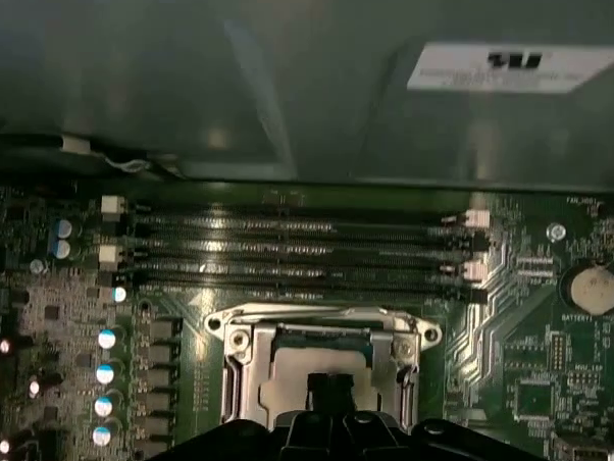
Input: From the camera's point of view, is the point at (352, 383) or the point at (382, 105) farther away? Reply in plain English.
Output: The point at (352, 383) is farther.
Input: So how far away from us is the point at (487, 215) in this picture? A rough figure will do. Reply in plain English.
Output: 16 cm or so.
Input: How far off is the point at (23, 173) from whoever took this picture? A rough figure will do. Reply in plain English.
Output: Somewhere near 17 cm.
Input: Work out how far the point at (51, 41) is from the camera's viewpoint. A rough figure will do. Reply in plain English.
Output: Somewhere near 7 cm.
